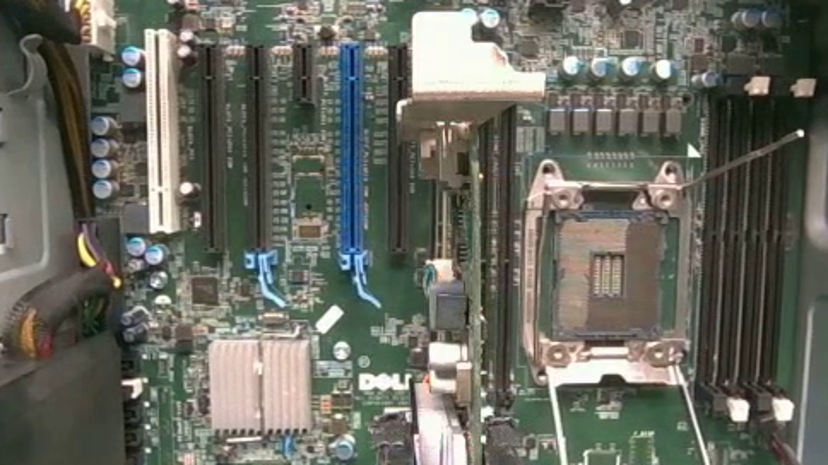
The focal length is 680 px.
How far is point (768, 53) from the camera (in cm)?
30.1
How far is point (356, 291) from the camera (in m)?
0.30
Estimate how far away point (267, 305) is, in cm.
30.5
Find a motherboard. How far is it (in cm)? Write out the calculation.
Position in the image: (341, 247)
Edge pixels: (118, 220), (797, 211)
Size in the image = √((797 − 118)² + (220 − 211)²) = 679 px
Real size ≈ 30.8 cm
Depth = focal length × real size ÷ size in the image = 680 × 30.8 ÷ 679 = 30.8 cm
